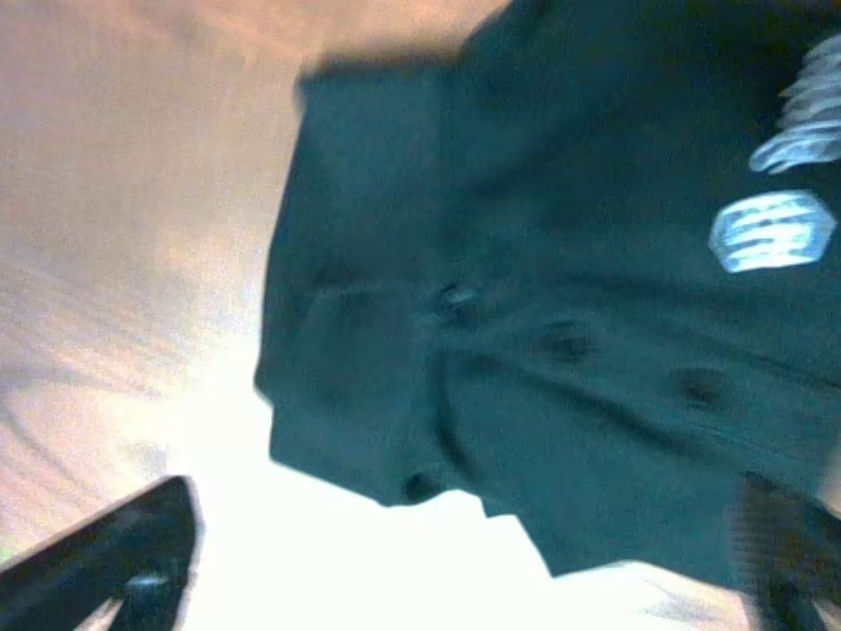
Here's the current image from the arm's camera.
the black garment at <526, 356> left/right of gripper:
Right.
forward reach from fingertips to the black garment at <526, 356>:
11 centimetres.
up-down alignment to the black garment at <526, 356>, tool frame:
3 centimetres down.
